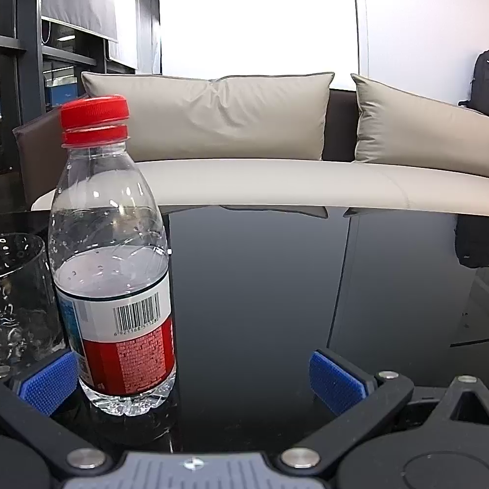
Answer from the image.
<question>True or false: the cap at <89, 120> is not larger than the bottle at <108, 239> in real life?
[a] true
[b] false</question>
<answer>[a]</answer>
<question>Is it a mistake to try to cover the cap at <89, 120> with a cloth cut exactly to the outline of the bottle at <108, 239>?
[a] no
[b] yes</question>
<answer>[a]</answer>
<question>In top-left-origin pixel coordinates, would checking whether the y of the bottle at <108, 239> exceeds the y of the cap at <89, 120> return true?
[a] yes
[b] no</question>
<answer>[a]</answer>
